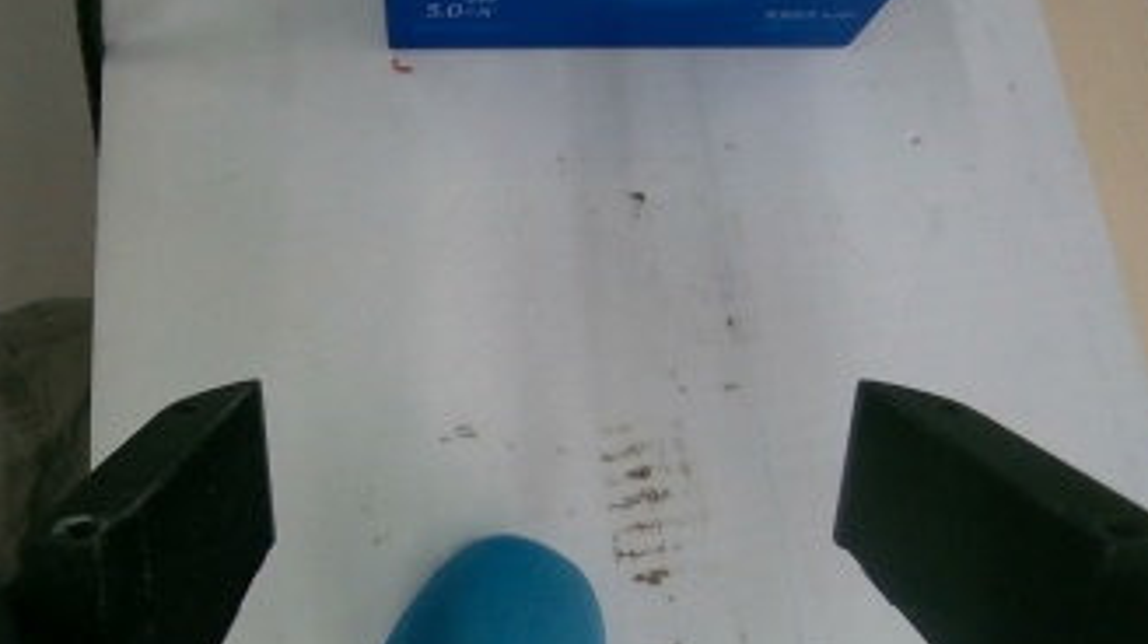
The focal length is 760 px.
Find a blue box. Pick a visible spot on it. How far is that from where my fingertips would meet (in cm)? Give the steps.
Where the fingertips would meet: at (545, 425), depth ≈ 11.2 cm
Blue box: at (463, 5), depth ≈ 35.1 cm
Ahead = object depth − fingertip depth = 35.1 − 11.2 = 23.9 cm
Right of the fingertips ≈ -1.9 cm
Down from the fingertips ≈ -18.1 cm
Straight-line distance = √(ahead² + right² + down²) = √(23.9² + (-1.9)² + (-18.1)²) = 30.0 cm
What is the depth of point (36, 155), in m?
1.039
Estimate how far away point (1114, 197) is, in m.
0.412
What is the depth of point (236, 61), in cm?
37.4
